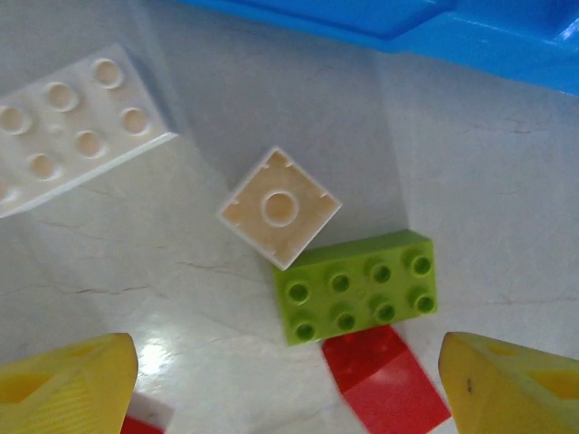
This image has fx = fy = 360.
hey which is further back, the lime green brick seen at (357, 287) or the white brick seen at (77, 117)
lime green brick
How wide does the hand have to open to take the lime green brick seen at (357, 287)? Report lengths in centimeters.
3.5
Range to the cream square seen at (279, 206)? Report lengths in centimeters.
12.5
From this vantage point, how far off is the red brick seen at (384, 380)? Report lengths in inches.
5.2
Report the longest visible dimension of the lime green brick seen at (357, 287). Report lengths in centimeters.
6.1
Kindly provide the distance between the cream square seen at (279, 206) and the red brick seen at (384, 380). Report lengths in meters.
0.076
